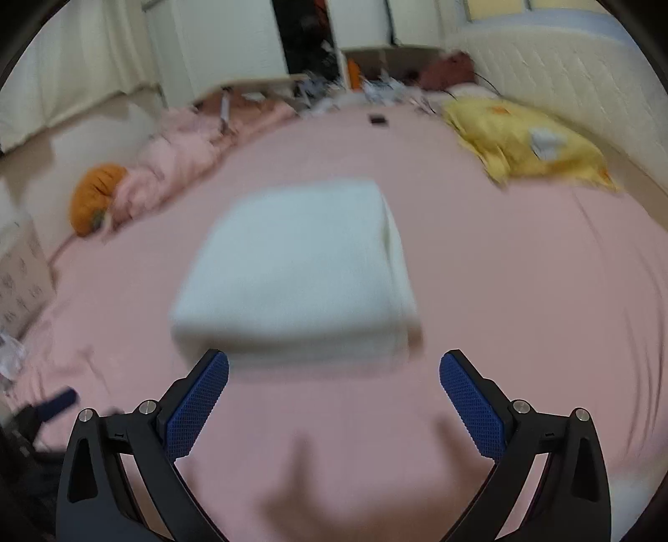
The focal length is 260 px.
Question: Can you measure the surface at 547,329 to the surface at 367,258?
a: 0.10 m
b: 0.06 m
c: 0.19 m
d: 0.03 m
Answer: c: 0.19 m

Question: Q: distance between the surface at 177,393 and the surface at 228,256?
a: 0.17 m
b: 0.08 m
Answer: a: 0.17 m

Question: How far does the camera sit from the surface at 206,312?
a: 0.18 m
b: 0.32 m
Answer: a: 0.18 m

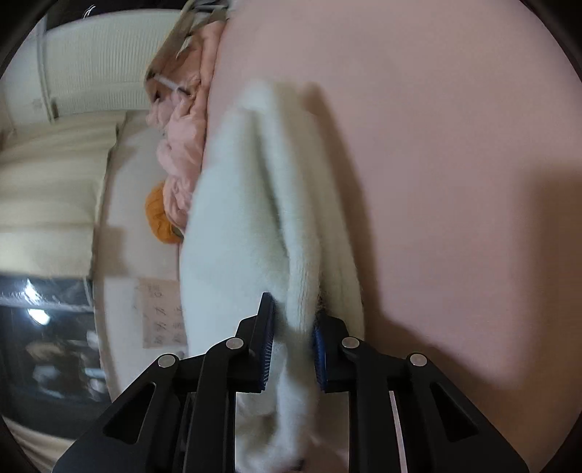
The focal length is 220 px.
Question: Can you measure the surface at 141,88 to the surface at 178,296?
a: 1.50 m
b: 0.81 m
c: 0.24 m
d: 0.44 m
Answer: a: 1.50 m

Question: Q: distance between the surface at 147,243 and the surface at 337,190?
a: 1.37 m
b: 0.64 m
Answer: a: 1.37 m

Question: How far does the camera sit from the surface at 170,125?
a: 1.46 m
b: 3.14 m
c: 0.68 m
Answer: c: 0.68 m

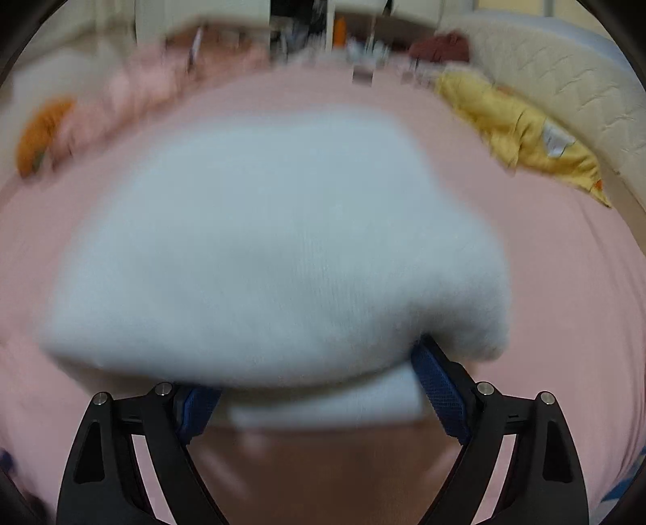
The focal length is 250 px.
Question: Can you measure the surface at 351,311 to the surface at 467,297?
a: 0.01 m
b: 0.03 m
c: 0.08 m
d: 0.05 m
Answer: d: 0.05 m

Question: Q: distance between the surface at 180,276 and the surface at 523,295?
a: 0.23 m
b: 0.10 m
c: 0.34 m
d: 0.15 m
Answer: a: 0.23 m

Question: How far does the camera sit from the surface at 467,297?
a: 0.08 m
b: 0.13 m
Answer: a: 0.08 m

